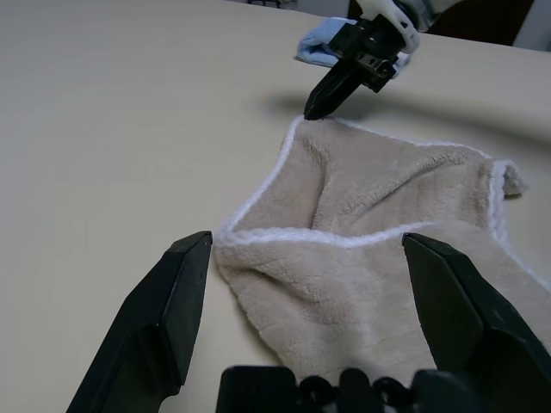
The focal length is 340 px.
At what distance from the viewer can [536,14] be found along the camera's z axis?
1427mm

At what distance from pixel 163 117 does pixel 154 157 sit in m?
0.082

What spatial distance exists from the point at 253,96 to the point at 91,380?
0.432m

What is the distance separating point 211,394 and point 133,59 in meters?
0.515

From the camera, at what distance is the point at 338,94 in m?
0.383

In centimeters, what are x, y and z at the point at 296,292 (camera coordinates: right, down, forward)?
(1.4, 5.3, 21.8)

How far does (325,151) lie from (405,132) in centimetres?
12.2

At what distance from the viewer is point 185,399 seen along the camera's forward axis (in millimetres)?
178

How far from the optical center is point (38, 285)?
223mm

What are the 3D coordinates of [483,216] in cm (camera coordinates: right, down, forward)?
(18.5, 0.6, 30.0)

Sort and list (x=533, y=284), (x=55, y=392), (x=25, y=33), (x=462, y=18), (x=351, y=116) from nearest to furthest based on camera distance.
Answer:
(x=55, y=392) → (x=533, y=284) → (x=351, y=116) → (x=25, y=33) → (x=462, y=18)

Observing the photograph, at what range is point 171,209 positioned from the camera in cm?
28.4

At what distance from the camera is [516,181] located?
329 millimetres

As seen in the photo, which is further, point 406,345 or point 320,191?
point 320,191

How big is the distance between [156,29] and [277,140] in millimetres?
452

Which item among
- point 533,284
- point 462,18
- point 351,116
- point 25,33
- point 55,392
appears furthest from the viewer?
point 462,18

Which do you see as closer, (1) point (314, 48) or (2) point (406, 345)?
(2) point (406, 345)

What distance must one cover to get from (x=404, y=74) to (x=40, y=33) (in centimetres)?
62.9

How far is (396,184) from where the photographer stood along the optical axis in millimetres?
315

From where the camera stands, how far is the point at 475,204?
30.6 centimetres

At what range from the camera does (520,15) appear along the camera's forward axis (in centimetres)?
143.5

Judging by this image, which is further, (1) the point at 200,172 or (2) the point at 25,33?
(2) the point at 25,33

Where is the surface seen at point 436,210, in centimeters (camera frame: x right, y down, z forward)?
(14.4, 0.1, 30.4)
